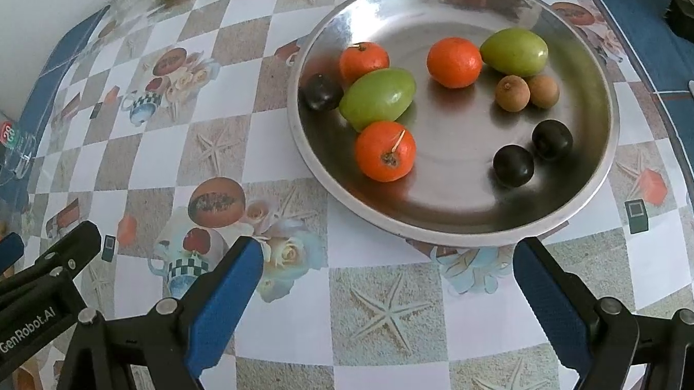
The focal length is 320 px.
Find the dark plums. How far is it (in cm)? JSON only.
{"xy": [514, 166], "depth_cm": 17.6}
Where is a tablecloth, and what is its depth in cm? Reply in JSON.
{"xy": [387, 364], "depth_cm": 14.8}
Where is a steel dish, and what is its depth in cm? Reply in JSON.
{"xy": [584, 188], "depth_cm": 15.3}
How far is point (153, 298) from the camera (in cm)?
17.0
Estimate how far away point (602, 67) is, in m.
0.19
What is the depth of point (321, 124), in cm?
20.6
